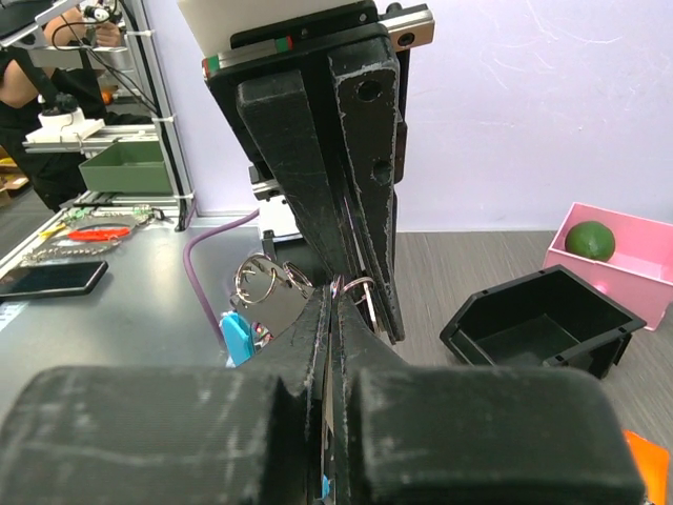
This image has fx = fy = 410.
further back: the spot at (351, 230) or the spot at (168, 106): the spot at (168, 106)
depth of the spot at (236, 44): 13.4 centimetres
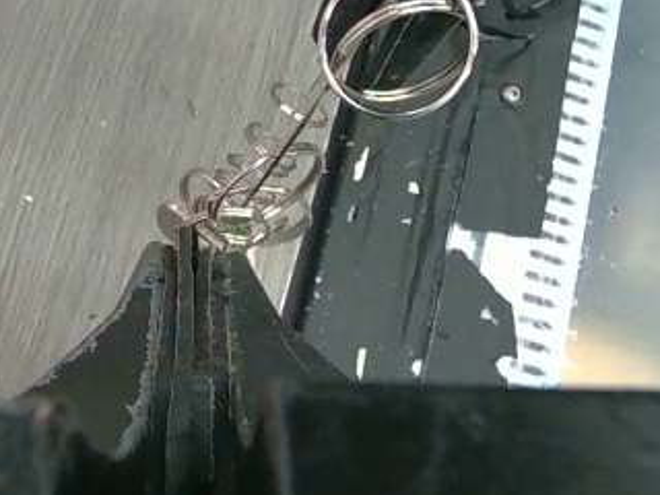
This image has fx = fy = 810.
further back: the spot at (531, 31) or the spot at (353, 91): the spot at (531, 31)
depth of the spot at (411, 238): 40.3 centimetres
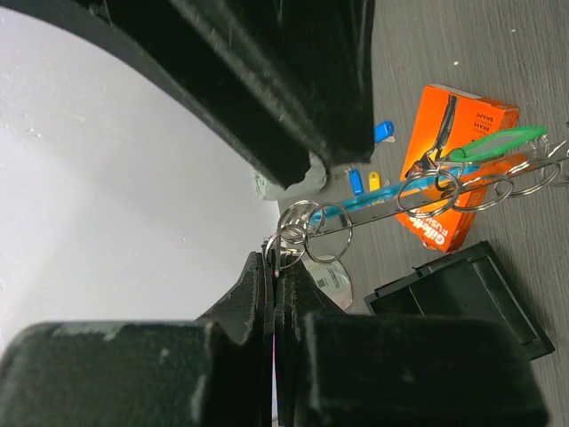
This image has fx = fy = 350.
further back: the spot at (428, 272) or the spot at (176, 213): the spot at (176, 213)
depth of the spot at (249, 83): 8.2 centimetres
